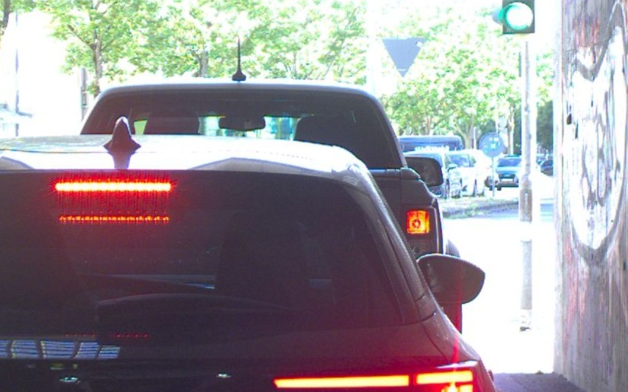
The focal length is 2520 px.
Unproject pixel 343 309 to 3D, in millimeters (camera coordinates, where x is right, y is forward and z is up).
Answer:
(61, 5217, -234)

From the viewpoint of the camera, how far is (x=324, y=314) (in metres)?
5.08

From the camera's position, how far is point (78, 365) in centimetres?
498

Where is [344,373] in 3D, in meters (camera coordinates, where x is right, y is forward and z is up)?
(0.06, 5.10, -0.36)

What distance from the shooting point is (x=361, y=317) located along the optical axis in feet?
17.1

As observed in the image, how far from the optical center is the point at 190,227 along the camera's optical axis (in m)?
5.38

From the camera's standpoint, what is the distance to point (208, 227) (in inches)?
212

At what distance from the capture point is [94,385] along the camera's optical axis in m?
5.00

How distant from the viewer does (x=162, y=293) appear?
516 cm

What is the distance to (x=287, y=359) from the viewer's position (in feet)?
16.6

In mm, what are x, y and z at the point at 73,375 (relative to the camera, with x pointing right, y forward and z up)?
(-476, 4975, -352)

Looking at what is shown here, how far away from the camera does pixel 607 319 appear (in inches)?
565
